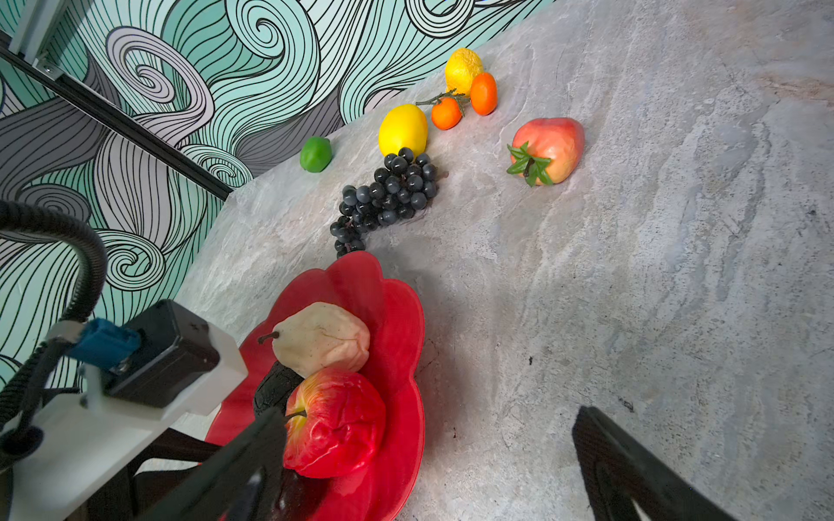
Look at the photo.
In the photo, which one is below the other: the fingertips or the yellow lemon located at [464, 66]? The fingertips appear below the yellow lemon located at [464, 66] in the photo.
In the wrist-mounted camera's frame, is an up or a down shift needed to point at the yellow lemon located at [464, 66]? Looks like up.
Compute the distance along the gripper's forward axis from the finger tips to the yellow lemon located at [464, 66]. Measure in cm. 38.2 centimetres from the fingertips.
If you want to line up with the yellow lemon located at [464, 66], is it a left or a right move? Right, I think.
